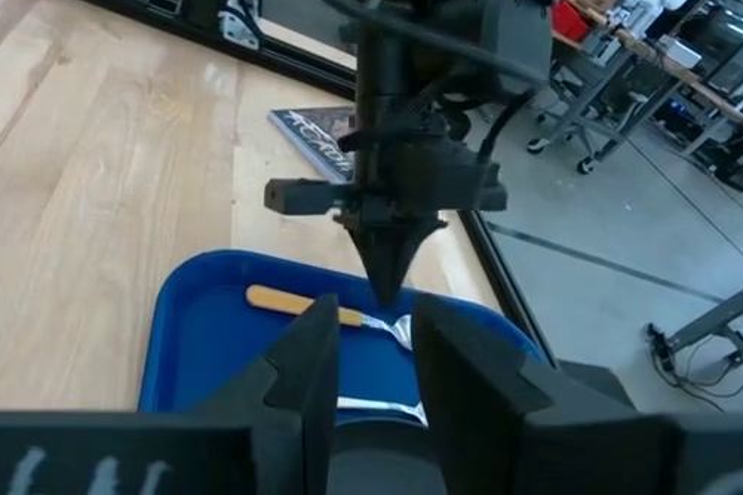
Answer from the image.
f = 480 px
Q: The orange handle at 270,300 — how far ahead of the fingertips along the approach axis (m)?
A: 0.235 m
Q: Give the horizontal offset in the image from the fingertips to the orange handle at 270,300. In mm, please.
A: 55 mm to the left
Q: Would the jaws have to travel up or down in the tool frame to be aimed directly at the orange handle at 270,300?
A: down
